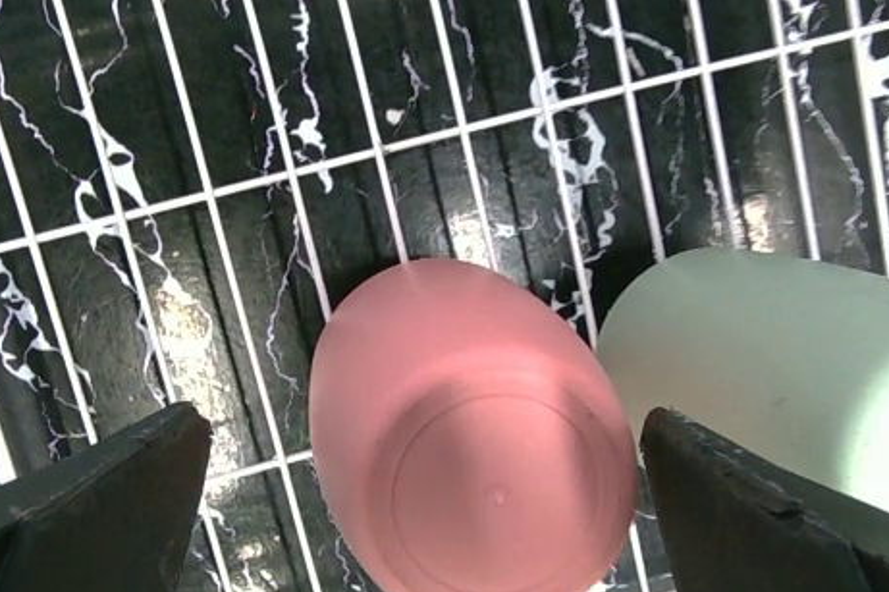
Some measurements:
Relative to the jaws, the side-to-side position of the light green cup at (832, 390) is 0.076m right.
The pink cup at (471, 444) lies roughly 0.022m from the fingertips.
